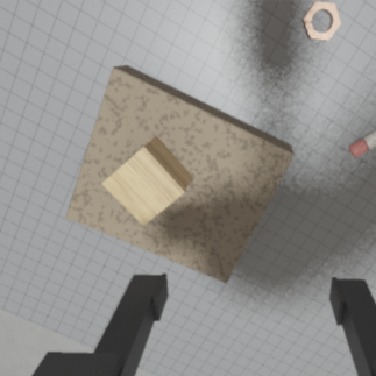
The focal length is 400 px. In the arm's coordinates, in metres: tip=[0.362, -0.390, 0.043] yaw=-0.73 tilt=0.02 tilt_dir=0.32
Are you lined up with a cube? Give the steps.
Cube: at (149, 180)
Spot straight below the gripper: (248, 197)
Error right in the image ≈ -0.056 m
Error up in the image ≈ 0.020 m
Image right, in the arm's axes = (cos(yaw), sin(yaw)) = (cos(-0.73), sin(-0.73)) = (0.745, -0.667)
Image up, in the arm's axes = (-sin(yaw), cos(yaw)) = (0.667, 0.745)
Move = error right × image right + error up × image up = -0.056 × (0.745, -0.667) + 0.020 × (0.667, 0.745) = (-0.028, 0.052) m
New position = tip + move = (0.362, -0.390) + (-0.028, 0.052) = (0.334, -0.338) m
Length of the move = √((-0.028)² + 0.052²) = 0.059 m
Lined up (within 0.02 m)? 0.059 ≥ 0.02, so no
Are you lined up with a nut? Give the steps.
Nut: at (332, 15)
Spot straight below the gripper: (248, 197)
Error right in the image ≈ 0.046 m
Error up in the image ≈ 0.107 m
Image right, in the arm's axes = (cos(yaw), sin(yaw)) = (cos(-0.73), sin(-0.73)) = (0.745, -0.667)
Image up, in the arm's axes = (-sin(yaw), cos(yaw)) = (0.667, 0.745)
Move = error right × image right + error up × image up = 0.046 × (0.745, -0.667) + 0.107 × (0.667, 0.745) = (0.106, 0.049) m
New position = tip + move = (0.362, -0.390) + (0.106, 0.049) = (0.468, -0.341) m
Length of the move = √(0.106² + 0.049²) = 0.117 m
Lined up (within 0.02 m)? 0.117 ≥ 0.02, so no
